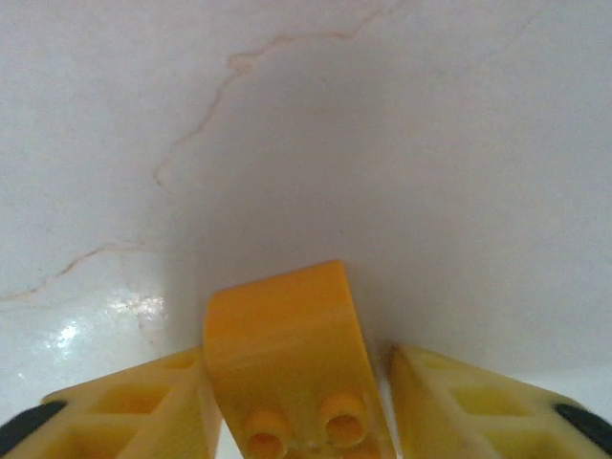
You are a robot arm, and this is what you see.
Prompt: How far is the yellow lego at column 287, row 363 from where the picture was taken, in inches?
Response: Approx. 3.0 inches.

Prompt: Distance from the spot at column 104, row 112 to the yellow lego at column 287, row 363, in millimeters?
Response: Approx. 62 millimeters.

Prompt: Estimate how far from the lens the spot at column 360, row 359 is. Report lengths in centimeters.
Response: Approx. 7.5 centimeters.

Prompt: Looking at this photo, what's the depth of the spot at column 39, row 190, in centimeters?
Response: Approx. 7.9 centimeters.

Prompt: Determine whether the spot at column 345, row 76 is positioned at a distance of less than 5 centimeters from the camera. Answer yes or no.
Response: No.

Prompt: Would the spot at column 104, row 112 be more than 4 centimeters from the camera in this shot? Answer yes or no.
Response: Yes.

